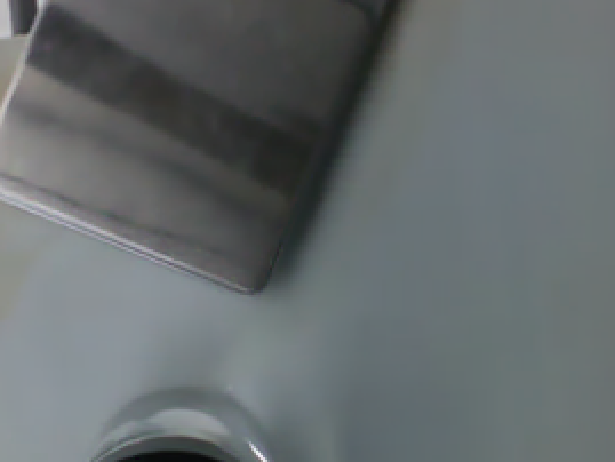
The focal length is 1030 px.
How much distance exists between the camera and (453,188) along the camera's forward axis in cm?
35.8

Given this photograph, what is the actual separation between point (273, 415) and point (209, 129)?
0.100m

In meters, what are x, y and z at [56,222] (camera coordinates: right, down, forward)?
(-0.086, -0.003, 0.347)

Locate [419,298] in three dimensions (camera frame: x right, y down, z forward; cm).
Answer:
(3.8, 2.3, 35.6)

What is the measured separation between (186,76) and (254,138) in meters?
0.030

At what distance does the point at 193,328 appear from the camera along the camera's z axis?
35.0 cm

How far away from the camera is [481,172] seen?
358 mm

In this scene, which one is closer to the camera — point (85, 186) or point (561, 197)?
point (85, 186)

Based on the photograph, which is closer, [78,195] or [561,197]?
[78,195]

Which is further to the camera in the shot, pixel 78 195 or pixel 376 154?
pixel 376 154

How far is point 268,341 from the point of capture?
352 millimetres

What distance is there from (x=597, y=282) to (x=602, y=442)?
5.4 cm

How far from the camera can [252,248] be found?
33.9cm

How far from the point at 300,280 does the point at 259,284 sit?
19 mm

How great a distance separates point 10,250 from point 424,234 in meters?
0.141

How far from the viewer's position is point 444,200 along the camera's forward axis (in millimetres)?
357

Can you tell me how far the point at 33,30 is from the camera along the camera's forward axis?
1.095 feet

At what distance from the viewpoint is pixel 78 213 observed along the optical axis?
0.334 meters

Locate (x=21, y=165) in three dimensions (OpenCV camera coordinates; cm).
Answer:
(-9.4, -2.2, 33.3)

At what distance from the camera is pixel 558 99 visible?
36.1 cm
